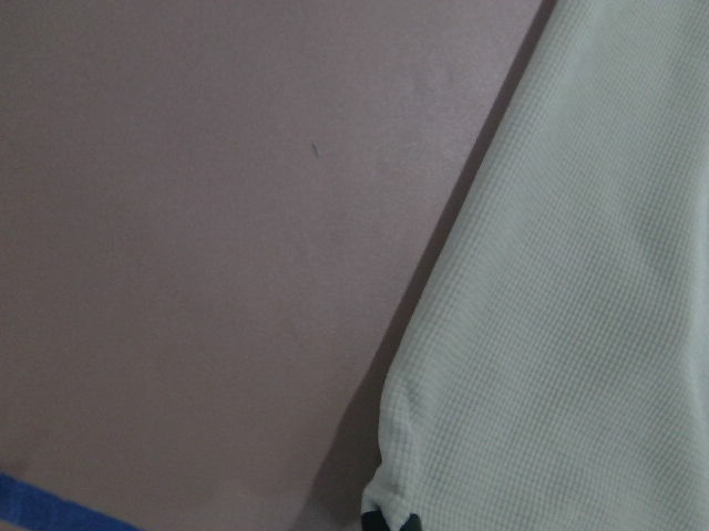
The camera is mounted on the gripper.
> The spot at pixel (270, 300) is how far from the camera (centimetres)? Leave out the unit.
15.7
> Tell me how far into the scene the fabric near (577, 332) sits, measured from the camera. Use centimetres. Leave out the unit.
19.2
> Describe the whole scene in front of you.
A pale, finely textured fabric covers the right side of the view and lies on a dull brownish surface, casting a shadow along its left edge. A blue strip shows in the lower left corner, and small dark tips, probably my gripper's, touch the bottom edge of the view by the fabric. The lighting is dim.
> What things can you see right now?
I can see a pale textured fabric, a plain brownish surface, a strip of blue at a lower corner and small dark tips at the bottom edge.
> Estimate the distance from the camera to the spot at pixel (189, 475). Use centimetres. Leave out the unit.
14.8
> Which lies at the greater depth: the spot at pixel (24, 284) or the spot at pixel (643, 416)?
spot at pixel (643, 416)
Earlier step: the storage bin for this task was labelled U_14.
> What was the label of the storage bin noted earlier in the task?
The storage bin was labelled U_14.
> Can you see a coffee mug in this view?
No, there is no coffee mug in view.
